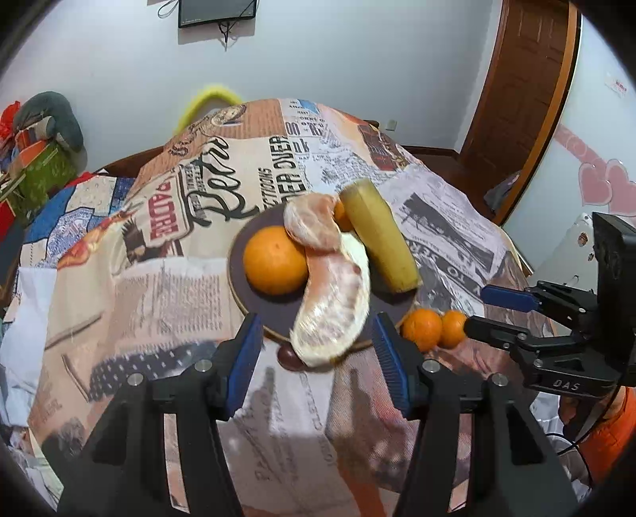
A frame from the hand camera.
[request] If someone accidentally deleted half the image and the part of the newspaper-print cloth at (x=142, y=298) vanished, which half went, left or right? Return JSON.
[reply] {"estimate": "left"}
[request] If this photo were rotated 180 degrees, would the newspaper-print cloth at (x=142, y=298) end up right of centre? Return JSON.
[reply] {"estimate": "yes"}
